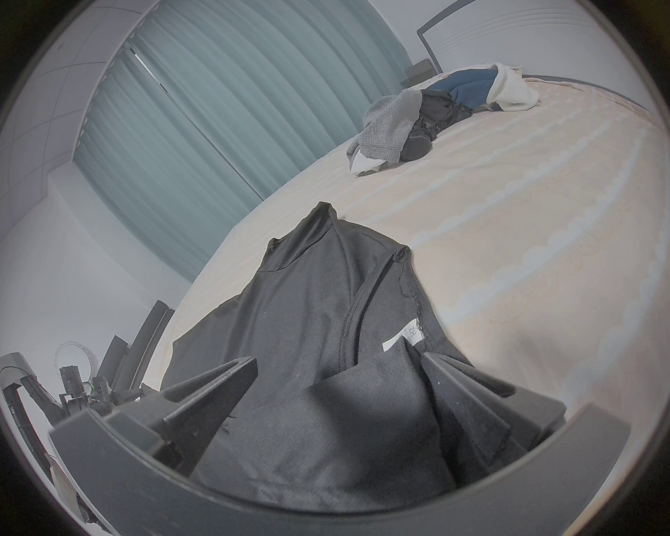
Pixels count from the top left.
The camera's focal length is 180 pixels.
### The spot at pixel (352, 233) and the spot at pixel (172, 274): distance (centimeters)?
281.1 cm

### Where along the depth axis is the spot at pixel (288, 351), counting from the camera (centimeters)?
15.9 cm

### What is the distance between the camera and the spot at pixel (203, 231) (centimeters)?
173.9 cm

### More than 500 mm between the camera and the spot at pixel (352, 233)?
No

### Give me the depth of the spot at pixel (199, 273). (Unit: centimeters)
213.5 cm

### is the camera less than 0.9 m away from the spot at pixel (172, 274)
No

